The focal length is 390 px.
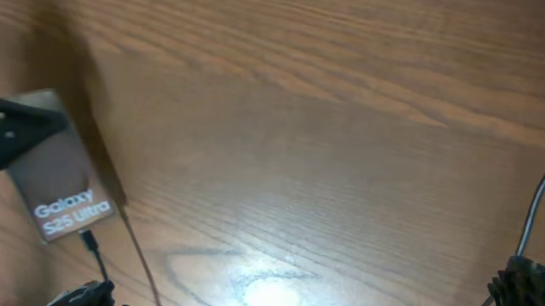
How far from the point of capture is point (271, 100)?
16.39 inches

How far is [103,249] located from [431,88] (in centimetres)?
40.9

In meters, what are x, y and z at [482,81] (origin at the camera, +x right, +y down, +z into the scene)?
(0.202, -0.069, 0.362)

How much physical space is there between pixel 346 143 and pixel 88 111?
31.0 centimetres

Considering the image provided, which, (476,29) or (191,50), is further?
(191,50)

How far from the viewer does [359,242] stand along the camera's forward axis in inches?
15.22

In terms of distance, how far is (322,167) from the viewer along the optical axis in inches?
15.72

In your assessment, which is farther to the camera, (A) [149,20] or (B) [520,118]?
(A) [149,20]

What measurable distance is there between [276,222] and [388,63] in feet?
0.655

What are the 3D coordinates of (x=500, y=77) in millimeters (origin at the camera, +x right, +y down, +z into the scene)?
(217, -72, 358)

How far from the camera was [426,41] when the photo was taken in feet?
1.236

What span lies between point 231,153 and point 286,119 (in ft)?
0.232

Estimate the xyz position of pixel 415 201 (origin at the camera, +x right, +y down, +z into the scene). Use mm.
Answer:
(141, 48, 374)

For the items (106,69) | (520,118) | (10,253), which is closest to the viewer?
(520,118)

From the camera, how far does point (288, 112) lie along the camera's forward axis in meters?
0.411

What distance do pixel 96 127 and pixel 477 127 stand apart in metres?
0.423

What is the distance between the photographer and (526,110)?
35.1 centimetres

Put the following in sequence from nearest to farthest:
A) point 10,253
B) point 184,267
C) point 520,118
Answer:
point 520,118
point 184,267
point 10,253

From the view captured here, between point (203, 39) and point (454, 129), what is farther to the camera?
point (203, 39)

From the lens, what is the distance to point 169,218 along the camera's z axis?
0.443 metres

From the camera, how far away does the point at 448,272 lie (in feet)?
1.192

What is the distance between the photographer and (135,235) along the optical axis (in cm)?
45.5

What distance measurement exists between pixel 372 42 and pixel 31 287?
0.503 m
